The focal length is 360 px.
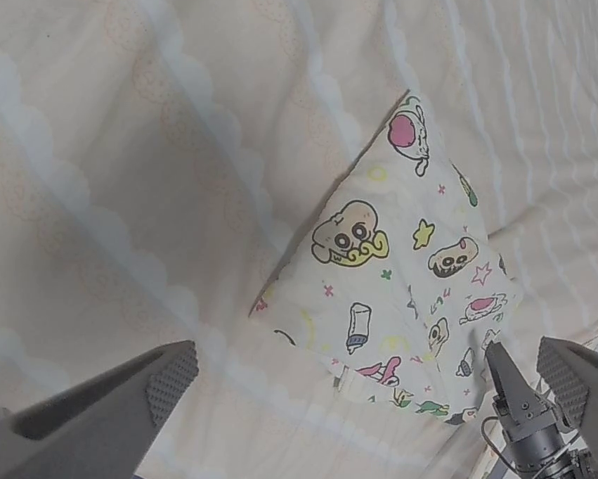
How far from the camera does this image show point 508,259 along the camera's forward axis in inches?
17.16

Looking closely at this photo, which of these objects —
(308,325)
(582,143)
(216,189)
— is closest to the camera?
(216,189)

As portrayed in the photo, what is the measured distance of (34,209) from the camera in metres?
0.15

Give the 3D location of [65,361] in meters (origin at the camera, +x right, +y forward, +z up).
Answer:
(-0.121, 0.175, -0.065)

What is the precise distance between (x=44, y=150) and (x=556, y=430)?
47.2cm

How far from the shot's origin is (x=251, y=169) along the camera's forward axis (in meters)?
0.20

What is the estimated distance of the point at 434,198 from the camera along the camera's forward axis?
0.787ft

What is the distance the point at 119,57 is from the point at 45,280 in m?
0.11

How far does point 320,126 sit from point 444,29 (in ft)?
0.51

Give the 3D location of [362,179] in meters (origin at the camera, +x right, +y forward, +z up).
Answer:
(0.040, 0.226, 0.038)

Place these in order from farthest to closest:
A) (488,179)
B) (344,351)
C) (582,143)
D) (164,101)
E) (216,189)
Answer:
(582,143) > (488,179) > (344,351) > (216,189) > (164,101)

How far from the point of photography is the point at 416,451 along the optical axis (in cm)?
42.7

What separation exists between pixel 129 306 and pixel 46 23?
0.14m

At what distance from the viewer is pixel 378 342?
0.25 meters

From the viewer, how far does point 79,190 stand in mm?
156

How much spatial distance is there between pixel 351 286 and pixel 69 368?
0.16 metres

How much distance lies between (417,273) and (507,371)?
184mm

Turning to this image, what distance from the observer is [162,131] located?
0.556ft

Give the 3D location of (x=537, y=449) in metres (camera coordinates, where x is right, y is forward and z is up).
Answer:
(0.232, 0.307, -0.230)

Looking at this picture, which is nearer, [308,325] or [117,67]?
[117,67]

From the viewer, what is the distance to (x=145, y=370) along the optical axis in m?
0.08

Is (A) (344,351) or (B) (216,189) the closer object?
(B) (216,189)

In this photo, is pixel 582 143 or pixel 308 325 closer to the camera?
pixel 308 325
